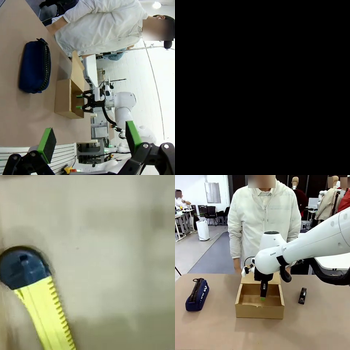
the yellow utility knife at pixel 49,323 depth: 22 centimetres
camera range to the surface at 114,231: 21 centimetres
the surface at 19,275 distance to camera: 21 centimetres
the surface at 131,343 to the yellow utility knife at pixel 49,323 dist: 7 centimetres
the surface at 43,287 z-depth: 21 centimetres
